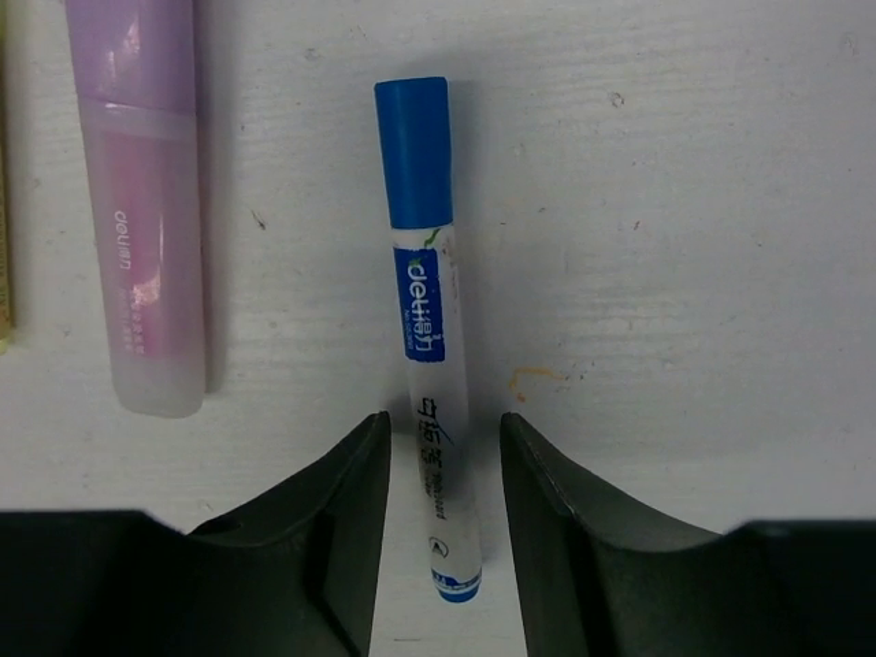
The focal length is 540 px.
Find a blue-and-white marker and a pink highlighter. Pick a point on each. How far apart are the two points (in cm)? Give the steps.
Blue-and-white marker: pixel (412, 106), depth: about 10.9 cm
Pink highlighter: pixel (132, 47), depth: about 10.7 cm
Difference across the image: about 5.8 cm
Depth difference = 10.9 - 10.7 = 0.2 cm
Distance = sqrt(difference across the image^2 + depth difference^2) = sqrt(5.8^2 + 0.2^2) = 5.8 cm
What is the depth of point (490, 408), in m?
0.15
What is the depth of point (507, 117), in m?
0.12
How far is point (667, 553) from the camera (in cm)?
4.1
